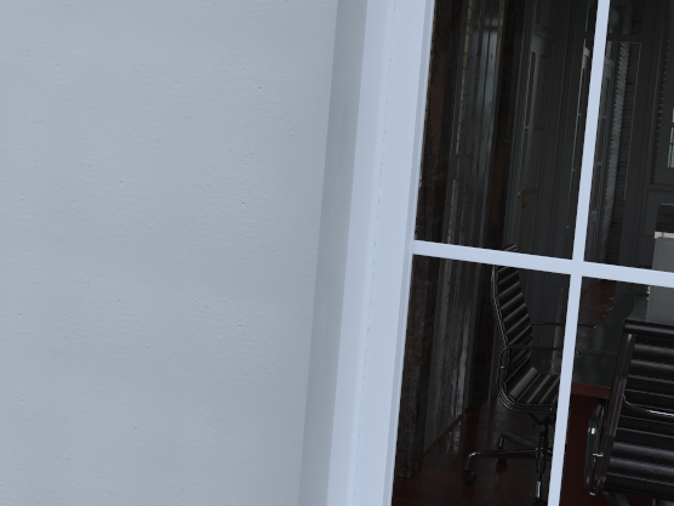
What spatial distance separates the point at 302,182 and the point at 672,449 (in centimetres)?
200

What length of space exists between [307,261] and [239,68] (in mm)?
368

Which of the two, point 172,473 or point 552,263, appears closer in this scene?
point 552,263

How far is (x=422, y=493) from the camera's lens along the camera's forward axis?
456cm

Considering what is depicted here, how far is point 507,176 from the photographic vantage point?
19.1 ft

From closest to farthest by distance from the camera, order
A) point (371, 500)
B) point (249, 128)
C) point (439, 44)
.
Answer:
point (371, 500), point (249, 128), point (439, 44)

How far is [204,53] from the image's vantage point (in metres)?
1.96

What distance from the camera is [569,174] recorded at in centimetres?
716

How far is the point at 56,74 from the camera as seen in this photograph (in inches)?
81.6

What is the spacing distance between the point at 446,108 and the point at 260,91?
2.69 m

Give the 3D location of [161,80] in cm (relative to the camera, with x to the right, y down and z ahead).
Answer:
(-32, -32, 199)

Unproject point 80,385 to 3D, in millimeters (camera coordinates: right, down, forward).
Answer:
(-492, 253, 2128)

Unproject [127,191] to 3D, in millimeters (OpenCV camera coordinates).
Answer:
(-390, -117, 2044)

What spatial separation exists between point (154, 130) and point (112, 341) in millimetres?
413

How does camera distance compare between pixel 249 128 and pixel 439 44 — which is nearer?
pixel 249 128

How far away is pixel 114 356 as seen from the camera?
209 centimetres

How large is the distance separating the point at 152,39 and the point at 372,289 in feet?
2.12

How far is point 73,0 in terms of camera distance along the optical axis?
2042 mm

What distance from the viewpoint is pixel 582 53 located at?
7.04 m

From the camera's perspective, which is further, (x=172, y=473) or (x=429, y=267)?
(x=429, y=267)

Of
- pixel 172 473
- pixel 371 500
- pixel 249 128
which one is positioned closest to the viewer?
pixel 371 500

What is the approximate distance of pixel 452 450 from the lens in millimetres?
5124

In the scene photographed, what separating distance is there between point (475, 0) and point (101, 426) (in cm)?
337
